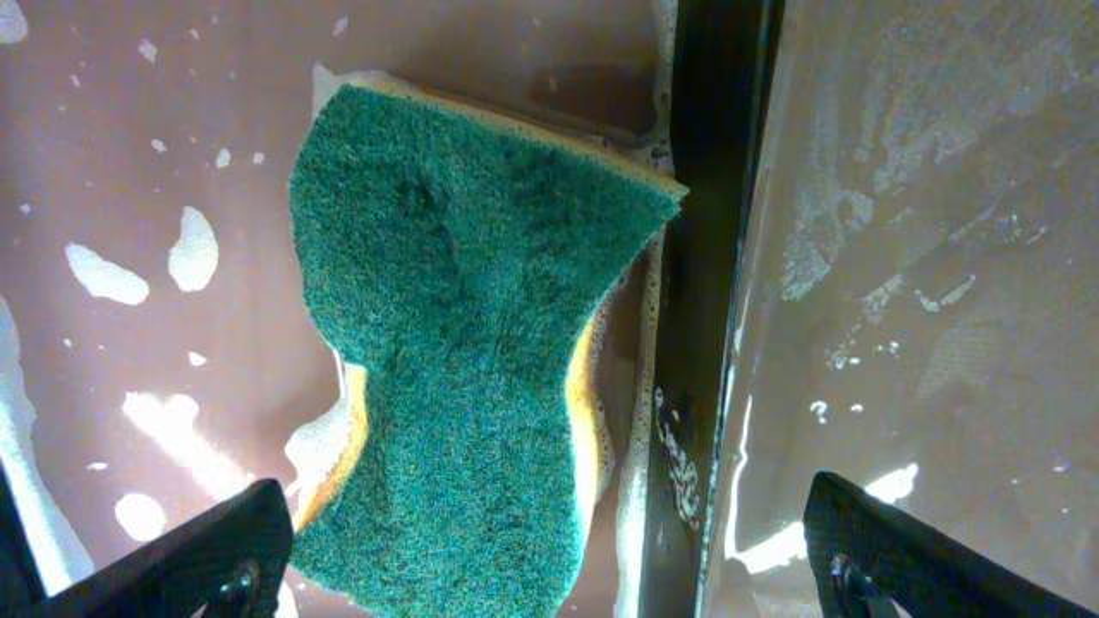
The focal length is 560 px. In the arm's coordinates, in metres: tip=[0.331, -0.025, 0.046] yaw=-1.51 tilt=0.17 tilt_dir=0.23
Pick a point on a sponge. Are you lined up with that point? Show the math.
Sponge: at (473, 345)
Going straight down, the gripper lands at: (549, 451)
Error right in the picture ≈ -0.015 m
Error up in the picture ≈ 0.022 m
Picture right, in the arm's axes = (cos(yaw), sin(yaw)) = (cos(-1.51), sin(-1.51)) = (0.061, -0.998)
Picture up, in the arm's axes = (-sin(yaw), cos(yaw)) = (0.998, 0.061)
Move = error right × picture right + error up × picture up = -0.015 × (0.061, -0.998) + 0.022 × (0.998, 0.061) = (0.021, 0.016) m
Goal = tip + move = (0.331, -0.025) + (0.021, 0.016) = (0.352, -0.009) m
Distance to move = √(0.021² + 0.016²) = 0.026 m
Lined up (within 0.02 m)? 0.026 ≥ 0.02, so no
